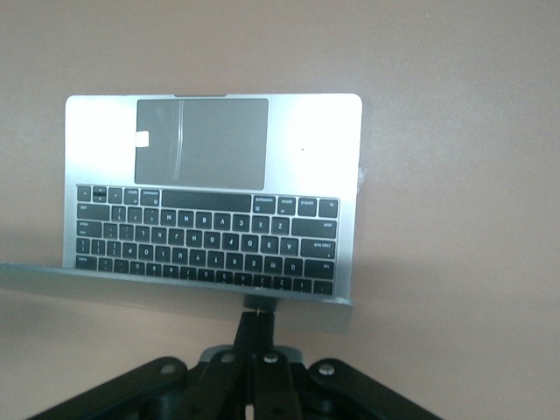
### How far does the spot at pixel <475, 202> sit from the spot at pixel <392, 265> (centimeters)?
approx. 8.7 cm

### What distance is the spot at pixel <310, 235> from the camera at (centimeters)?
approx. 30.6 cm

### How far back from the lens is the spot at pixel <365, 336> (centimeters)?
approx. 30.6 cm

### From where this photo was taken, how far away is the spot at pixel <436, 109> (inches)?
approx. 11.4 in

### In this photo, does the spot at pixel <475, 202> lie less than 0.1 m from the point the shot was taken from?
no

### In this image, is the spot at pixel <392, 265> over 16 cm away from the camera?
yes

